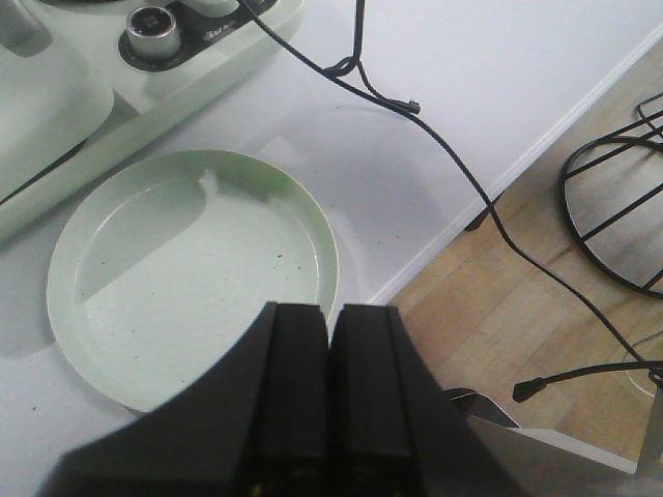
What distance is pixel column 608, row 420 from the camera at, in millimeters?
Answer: 1153 mm
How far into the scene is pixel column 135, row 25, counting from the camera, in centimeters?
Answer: 34 cm
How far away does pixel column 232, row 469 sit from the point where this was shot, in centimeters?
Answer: 6 cm
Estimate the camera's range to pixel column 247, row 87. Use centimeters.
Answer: 43 cm
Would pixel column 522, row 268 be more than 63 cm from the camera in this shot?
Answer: yes
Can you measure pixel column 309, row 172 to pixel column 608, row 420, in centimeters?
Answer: 110 cm
